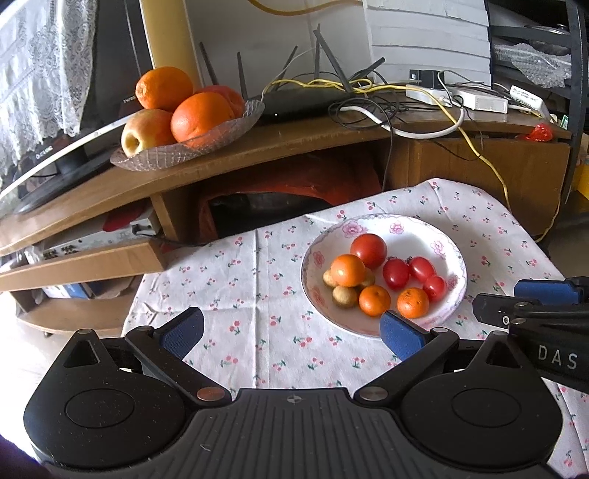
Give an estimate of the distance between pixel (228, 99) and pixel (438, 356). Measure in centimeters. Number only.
41.3
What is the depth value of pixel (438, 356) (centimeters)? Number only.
7.3
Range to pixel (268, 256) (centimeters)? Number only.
37.8
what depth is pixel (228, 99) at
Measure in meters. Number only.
0.362
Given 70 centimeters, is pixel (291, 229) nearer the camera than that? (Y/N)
Y
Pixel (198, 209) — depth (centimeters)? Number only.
45.0
